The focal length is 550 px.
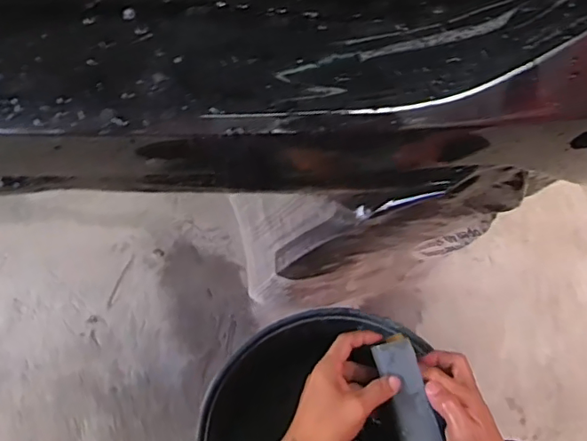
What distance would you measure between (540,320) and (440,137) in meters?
0.75

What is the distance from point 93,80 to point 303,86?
12.9cm

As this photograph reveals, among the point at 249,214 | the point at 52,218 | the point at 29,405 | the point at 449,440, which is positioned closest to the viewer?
the point at 449,440

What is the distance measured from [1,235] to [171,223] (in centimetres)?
31.8

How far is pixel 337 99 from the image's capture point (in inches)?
13.51

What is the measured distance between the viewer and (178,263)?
102.3 cm

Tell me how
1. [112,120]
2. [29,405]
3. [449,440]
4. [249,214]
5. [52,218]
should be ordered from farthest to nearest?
[52,218]
[29,405]
[249,214]
[449,440]
[112,120]

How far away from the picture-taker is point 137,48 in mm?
348

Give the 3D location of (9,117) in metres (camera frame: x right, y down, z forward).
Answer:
(-0.173, -0.062, 0.338)

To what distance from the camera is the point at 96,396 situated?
0.90 m

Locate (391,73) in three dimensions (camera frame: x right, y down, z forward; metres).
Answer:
(0.061, -0.091, 0.345)

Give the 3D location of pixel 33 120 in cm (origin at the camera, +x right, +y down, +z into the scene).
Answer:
(-15.9, -6.1, 33.8)

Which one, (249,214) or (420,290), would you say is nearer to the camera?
(249,214)

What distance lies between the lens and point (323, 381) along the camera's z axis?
542 millimetres

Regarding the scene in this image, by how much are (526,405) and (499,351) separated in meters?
0.10

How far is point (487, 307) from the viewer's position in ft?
3.27

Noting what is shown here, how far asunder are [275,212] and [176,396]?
18.45 inches

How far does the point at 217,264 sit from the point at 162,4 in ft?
2.33

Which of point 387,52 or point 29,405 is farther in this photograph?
point 29,405

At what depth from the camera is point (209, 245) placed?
41.02 inches

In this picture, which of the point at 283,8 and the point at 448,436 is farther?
the point at 448,436

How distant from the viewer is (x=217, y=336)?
0.97 m

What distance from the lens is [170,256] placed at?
102.8 cm
